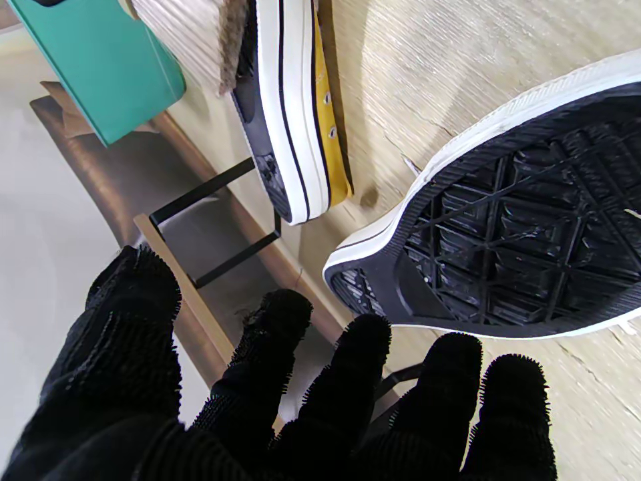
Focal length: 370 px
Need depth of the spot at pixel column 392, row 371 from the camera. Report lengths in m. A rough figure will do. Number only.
0.48
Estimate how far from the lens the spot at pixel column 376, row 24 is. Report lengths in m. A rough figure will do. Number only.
0.20
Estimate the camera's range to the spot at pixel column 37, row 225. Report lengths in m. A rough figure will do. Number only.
0.58
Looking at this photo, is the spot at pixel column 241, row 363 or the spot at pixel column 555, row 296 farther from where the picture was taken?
spot at pixel column 555, row 296
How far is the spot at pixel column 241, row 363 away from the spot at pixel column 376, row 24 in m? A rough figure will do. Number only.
0.18
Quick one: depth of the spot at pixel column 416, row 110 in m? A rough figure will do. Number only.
0.21
